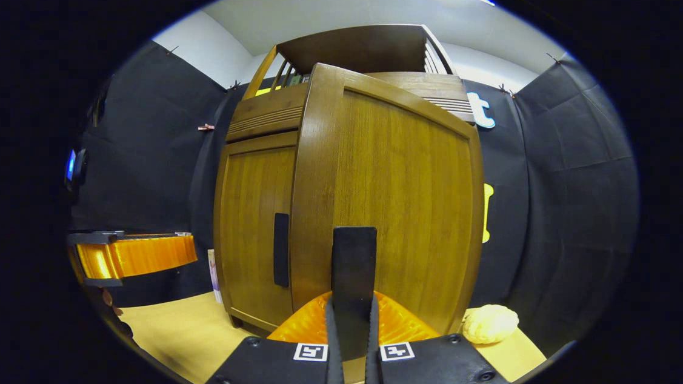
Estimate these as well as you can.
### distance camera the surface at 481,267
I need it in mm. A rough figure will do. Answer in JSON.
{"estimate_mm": 698}

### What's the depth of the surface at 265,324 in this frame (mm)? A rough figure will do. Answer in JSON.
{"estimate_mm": 334}

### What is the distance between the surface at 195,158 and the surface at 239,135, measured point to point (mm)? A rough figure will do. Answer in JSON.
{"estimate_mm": 720}

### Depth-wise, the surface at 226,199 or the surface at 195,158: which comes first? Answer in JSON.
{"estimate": "surface at 226,199"}

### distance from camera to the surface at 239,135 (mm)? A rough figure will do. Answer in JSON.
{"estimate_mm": 398}

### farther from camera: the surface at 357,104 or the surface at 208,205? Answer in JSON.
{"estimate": "surface at 208,205"}

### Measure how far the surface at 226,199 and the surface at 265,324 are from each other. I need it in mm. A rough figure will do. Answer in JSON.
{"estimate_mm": 348}

